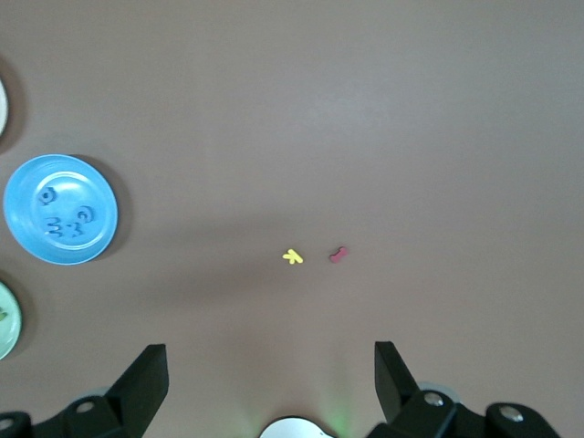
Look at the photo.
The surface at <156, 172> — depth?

63 cm

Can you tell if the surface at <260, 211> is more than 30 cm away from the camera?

Yes

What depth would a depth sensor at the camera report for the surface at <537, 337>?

69 cm

